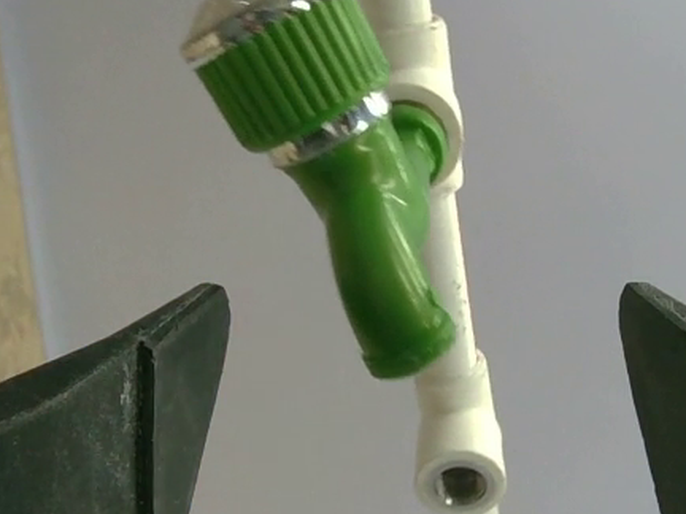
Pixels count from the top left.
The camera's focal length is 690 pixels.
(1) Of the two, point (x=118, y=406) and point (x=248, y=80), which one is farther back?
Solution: Point (x=248, y=80)
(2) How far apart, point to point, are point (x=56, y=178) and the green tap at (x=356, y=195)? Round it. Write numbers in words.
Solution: Sixty-five centimetres
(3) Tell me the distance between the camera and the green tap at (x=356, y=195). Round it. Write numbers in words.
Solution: Fourteen centimetres
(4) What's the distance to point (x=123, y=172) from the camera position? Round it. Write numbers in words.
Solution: Seventy-one centimetres
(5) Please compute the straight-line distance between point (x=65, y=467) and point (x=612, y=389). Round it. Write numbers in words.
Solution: Sixty-four centimetres
